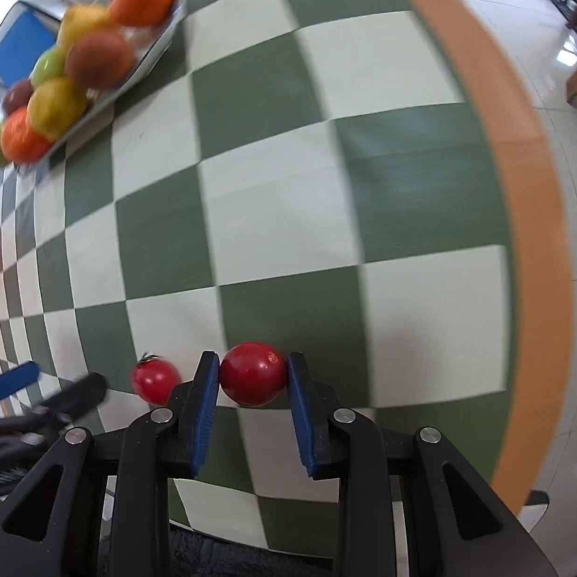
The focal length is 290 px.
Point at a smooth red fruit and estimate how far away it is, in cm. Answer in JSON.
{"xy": [252, 370], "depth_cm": 11.7}
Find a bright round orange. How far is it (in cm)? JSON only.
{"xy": [23, 144], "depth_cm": 19.2}
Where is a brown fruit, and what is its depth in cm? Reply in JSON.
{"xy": [98, 66], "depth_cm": 15.0}
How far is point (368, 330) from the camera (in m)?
0.141
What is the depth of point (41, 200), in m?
0.261
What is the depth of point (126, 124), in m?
0.197
